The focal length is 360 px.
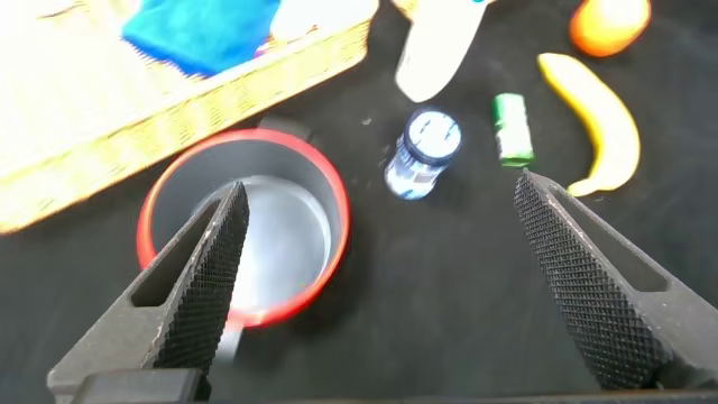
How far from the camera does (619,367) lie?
8.0 centimetres

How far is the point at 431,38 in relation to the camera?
0.339 meters

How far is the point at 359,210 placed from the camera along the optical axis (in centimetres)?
34.5

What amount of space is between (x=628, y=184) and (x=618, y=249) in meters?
0.395

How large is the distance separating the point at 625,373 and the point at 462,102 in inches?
14.79

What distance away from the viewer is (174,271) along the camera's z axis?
3.55 inches

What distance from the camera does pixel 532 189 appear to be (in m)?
0.117

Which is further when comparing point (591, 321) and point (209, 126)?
point (209, 126)

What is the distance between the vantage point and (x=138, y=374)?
0.206 feet

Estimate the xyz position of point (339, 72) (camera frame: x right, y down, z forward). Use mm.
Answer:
(-14, -144, 408)

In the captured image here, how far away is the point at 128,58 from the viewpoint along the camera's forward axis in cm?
37.6

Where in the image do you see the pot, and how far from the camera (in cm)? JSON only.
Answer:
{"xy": [283, 238], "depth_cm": 32.5}

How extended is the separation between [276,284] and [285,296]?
0.013 m

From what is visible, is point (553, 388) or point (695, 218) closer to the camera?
point (553, 388)

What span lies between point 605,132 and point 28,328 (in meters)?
0.556

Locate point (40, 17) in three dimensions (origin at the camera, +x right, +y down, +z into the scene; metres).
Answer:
(-0.329, -0.194, 0.381)

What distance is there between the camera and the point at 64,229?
30.4 cm

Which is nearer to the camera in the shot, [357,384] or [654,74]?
[357,384]
